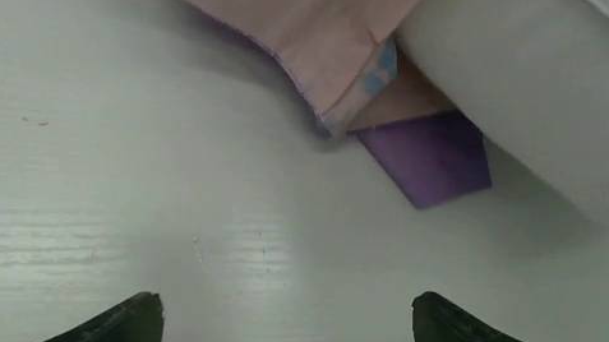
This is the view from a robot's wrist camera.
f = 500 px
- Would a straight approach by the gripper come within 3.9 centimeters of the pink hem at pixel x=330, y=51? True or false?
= true
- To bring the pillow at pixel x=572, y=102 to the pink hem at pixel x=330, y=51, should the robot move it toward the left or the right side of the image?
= left
